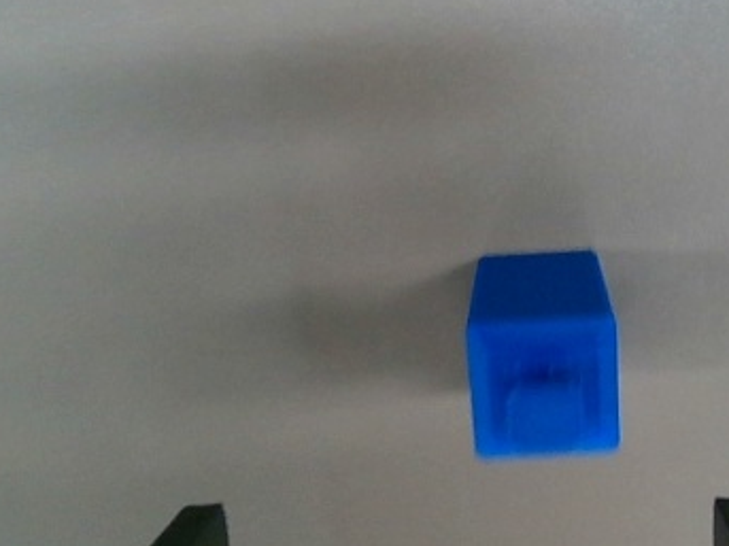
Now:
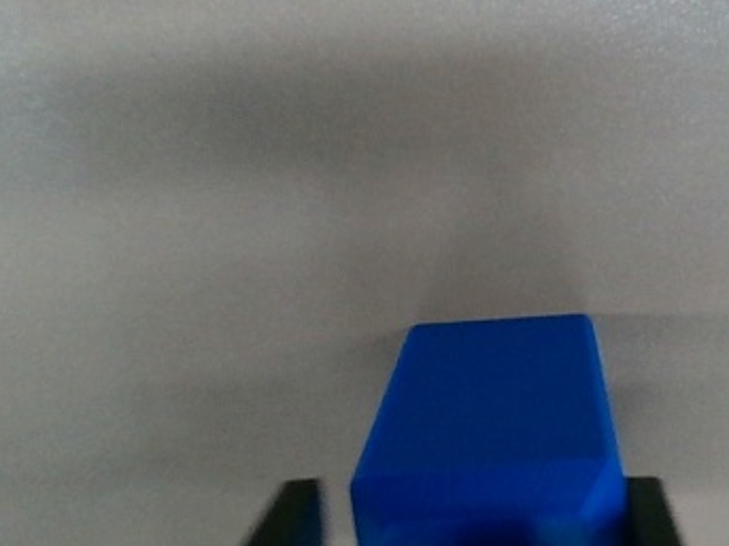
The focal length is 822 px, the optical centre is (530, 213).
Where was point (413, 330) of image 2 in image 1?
[481, 260]
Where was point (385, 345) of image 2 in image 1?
[460, 272]
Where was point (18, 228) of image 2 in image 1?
[226, 191]
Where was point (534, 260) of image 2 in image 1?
[561, 217]
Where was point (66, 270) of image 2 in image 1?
[256, 219]
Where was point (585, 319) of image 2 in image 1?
[593, 255]
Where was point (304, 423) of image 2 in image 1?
[407, 323]
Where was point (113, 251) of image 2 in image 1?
[288, 207]
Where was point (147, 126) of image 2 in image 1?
[314, 126]
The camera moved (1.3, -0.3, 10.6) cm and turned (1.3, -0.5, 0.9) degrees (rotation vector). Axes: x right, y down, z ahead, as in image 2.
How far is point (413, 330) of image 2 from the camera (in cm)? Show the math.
In image 1: (481, 260)
Lens distortion: small
Without the rotation = (481, 260) rotated by (-1.3, 0.5, -0.9) degrees = (489, 279)
Parallax in x = 489 − 413 = 76 px
Pixels from centre = 489 − 530 = -41 px
Depth = (focal length × move right − pixels from centre × move ahead) ÷ parallax = (822 × 1.3 − (-41) × 10.6) ÷ 76 = (1068.6 − (-434.6)) ÷ 76 = 1503.2 ÷ 76 = 19.8 cm
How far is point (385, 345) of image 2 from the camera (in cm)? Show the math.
In image 1: (460, 272)
Lens distortion: small
Without the rotation = (460, 272) rotated by (-1.3, 0.5, -0.9) degrees = (468, 292)
Parallax in x = 468 − 385 = 83 px
Pixels from centre = 468 − 530 = -62 px
Depth = (focal length × move right − pixels from centre × move ahead) ÷ parallax = (822 × 1.3 − (-62) × 10.6) ÷ 83 = (1068.6 − (-657.2)) ÷ 83 = 1725.8 ÷ 83 = 20.8 cm
